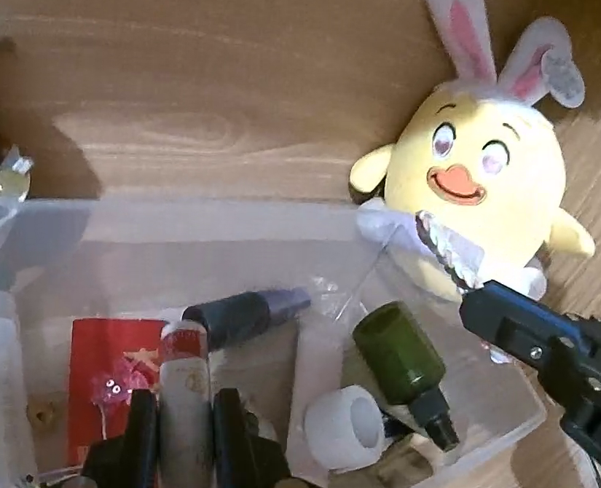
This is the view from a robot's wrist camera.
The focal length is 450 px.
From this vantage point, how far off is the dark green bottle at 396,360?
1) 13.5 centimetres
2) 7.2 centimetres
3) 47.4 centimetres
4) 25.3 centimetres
4) 25.3 centimetres
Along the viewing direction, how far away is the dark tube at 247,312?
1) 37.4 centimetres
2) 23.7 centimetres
2) 23.7 centimetres
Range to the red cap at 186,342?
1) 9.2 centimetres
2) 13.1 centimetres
2) 13.1 centimetres
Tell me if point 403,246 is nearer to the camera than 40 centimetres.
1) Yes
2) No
1) Yes
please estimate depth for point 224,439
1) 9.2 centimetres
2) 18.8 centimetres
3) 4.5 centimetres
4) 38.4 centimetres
1) 9.2 centimetres
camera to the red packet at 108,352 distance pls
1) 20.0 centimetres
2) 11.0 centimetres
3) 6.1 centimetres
1) 20.0 centimetres
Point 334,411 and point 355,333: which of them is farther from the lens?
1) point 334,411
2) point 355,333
2) point 355,333
